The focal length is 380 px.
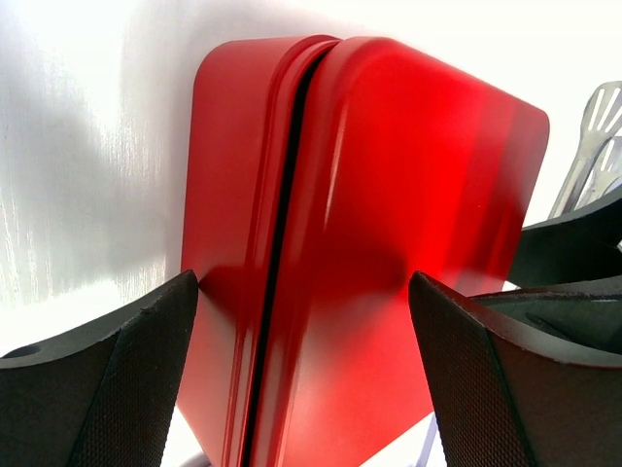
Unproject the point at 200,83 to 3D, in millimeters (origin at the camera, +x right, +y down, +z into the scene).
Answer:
(-41, -56, 139)

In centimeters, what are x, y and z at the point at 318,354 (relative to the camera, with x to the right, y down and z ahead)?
(0.2, 3.9, 12.7)

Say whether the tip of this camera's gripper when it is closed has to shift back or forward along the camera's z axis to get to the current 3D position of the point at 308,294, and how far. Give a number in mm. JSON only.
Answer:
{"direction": "back", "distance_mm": 35}

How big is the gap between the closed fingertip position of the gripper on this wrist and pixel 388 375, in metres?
0.059

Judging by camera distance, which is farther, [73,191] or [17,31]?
[73,191]

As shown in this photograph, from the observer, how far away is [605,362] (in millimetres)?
61

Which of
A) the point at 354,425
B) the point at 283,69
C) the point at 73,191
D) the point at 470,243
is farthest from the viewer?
the point at 470,243

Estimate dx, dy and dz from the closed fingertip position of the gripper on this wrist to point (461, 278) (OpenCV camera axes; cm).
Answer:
(7.7, 0.3, 3.9)

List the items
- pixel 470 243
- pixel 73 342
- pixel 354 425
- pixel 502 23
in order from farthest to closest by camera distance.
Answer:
pixel 502 23 > pixel 470 243 > pixel 354 425 > pixel 73 342

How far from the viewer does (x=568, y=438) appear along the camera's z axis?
0.206ft

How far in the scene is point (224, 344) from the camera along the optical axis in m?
0.136

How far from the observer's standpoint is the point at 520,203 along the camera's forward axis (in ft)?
0.697

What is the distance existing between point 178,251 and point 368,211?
0.286ft

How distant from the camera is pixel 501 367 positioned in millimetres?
80

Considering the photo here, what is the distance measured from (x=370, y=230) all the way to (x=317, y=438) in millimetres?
84

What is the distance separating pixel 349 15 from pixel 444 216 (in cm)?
10.5

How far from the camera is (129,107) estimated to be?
0.435 feet

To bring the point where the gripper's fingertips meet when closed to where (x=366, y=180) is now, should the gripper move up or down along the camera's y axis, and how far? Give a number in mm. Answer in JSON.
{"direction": "up", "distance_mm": 35}

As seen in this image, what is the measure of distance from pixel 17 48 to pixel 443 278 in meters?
0.176

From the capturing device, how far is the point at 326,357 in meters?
0.130

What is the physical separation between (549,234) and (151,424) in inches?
9.39

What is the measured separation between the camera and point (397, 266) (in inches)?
5.60

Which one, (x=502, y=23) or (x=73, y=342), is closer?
(x=73, y=342)

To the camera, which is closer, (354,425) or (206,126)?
(206,126)

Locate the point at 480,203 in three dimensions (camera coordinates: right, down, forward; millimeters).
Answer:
(78, -15, 175)

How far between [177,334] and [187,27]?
10.7cm

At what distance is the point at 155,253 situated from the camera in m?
0.156
